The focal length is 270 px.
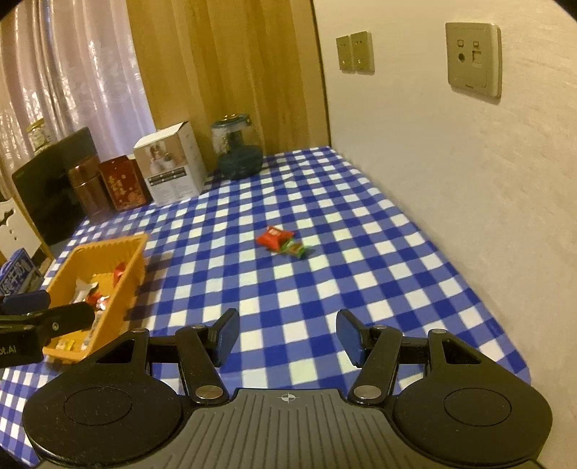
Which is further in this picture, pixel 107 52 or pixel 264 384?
pixel 107 52

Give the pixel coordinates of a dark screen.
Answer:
(54,184)

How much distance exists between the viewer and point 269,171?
70.7 cm

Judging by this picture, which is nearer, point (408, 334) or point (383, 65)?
point (408, 334)

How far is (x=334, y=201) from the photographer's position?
539 millimetres

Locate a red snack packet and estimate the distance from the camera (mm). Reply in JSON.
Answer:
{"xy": [274, 238], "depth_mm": 434}

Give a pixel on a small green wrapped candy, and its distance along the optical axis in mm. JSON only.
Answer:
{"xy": [296, 250], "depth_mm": 421}

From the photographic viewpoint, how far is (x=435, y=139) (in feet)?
1.054

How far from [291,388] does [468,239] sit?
0.296 metres

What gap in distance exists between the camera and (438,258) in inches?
14.49

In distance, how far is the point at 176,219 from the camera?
599mm

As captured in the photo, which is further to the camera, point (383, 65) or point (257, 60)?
point (257, 60)

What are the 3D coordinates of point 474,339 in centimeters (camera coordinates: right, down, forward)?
(22.4, 10.7, 25.4)

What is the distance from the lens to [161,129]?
2.187 ft

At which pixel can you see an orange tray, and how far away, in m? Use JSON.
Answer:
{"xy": [105, 253], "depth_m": 0.460}

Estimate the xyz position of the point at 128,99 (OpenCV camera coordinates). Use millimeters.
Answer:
(-957, -902, 1226)

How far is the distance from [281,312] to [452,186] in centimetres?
29.4

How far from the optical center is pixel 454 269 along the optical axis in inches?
13.53

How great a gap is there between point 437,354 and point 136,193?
31.11 inches

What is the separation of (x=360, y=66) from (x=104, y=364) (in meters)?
0.599

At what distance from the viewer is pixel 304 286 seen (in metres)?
0.377
